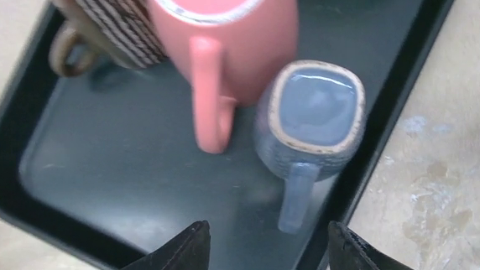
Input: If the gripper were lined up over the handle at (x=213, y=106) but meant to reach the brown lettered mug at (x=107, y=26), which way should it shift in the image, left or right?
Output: left
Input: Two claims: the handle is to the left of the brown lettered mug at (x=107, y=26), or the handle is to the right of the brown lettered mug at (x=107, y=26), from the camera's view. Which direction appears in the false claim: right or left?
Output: left
